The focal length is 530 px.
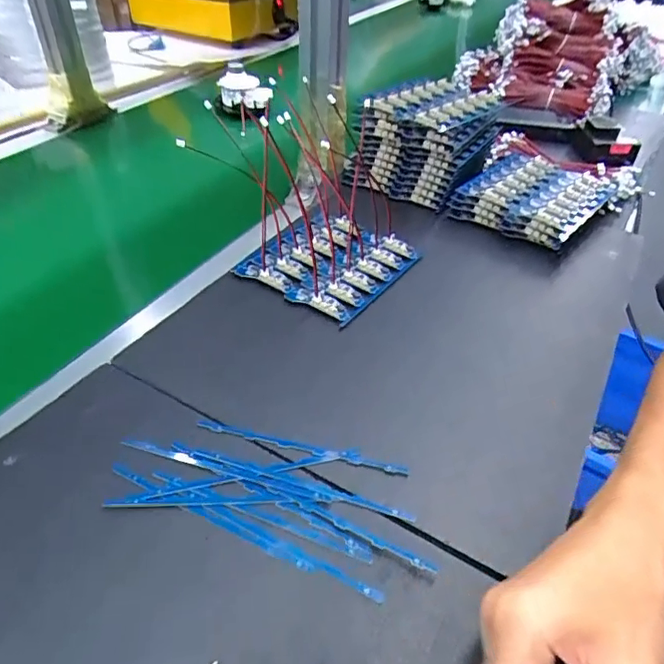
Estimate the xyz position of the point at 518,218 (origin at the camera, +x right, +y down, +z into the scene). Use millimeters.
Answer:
(207, -126, 589)

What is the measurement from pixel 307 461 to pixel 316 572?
80 mm

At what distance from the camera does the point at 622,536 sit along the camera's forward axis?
10.06 inches

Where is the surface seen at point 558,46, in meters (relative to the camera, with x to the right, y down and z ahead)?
(0.393, -0.495, 0.922)

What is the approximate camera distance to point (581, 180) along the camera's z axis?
65.1cm

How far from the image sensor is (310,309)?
19.87 inches

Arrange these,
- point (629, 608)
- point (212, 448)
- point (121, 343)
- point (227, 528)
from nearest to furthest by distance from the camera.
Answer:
1. point (629, 608)
2. point (227, 528)
3. point (212, 448)
4. point (121, 343)

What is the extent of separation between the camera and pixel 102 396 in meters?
0.42

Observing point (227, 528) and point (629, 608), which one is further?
point (227, 528)

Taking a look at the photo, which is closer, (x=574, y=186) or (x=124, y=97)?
(x=574, y=186)

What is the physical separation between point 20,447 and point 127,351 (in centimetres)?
11.3

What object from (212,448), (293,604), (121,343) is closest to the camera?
(293,604)

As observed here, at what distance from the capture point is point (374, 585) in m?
0.32

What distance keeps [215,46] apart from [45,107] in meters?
0.45

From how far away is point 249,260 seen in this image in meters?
0.56

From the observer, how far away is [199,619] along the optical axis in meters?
0.30

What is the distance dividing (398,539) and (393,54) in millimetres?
1751

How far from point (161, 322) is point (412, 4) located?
4.144ft

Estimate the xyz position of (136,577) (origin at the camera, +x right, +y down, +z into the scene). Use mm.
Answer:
(-120, 151, 325)

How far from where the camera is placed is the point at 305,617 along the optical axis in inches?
11.74

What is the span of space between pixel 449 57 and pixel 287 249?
1.61 metres

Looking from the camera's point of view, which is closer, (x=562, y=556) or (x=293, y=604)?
(x=562, y=556)

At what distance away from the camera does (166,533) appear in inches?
13.44
